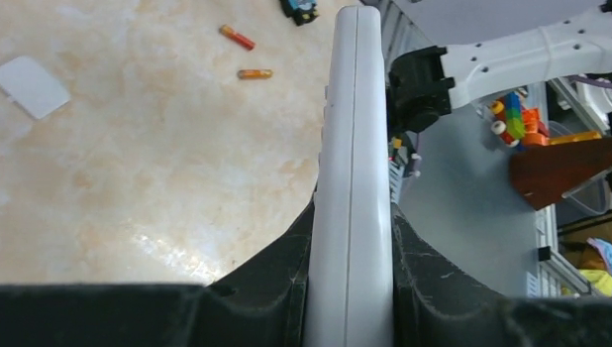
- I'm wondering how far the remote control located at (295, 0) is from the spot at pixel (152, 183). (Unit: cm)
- 33.5 cm
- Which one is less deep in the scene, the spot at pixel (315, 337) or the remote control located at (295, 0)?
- the spot at pixel (315, 337)
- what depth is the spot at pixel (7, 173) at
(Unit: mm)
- 347 mm
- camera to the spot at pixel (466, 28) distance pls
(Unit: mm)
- 783 mm
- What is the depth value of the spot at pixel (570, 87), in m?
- 1.244 m
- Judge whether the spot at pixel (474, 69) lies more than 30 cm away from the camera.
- yes
